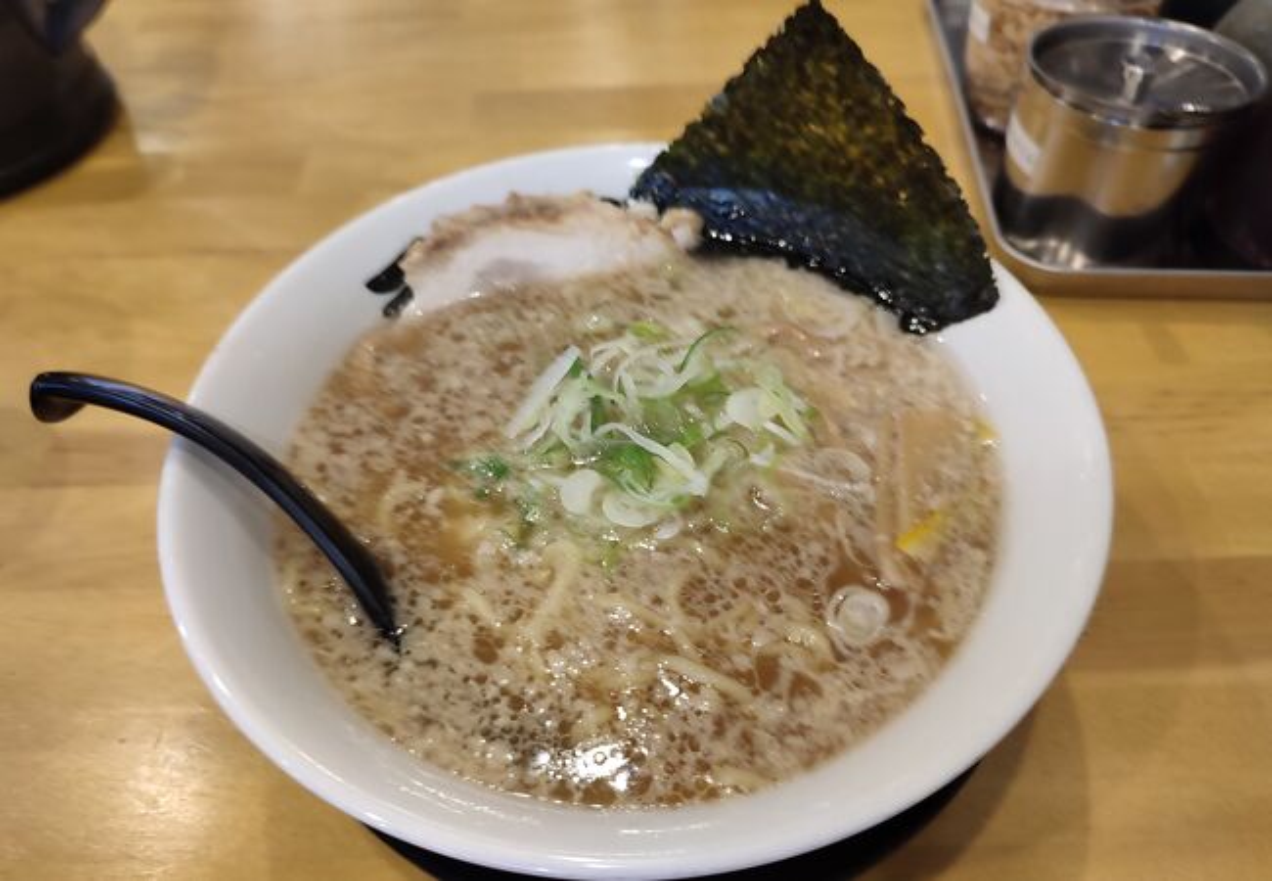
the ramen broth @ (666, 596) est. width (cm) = 16
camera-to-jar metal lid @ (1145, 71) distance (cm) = 39
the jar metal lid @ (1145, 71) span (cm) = 7
